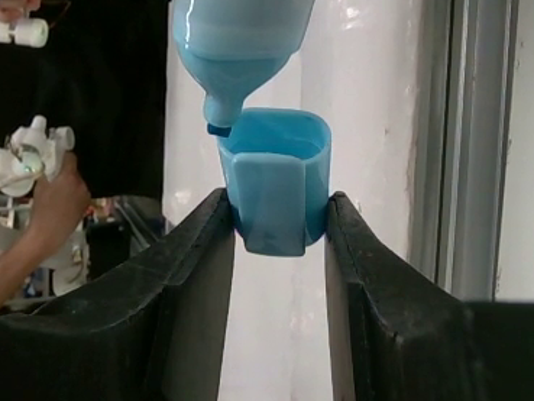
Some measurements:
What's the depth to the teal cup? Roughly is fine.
approximately 12 centimetres
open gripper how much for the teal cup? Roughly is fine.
approximately 2 centimetres
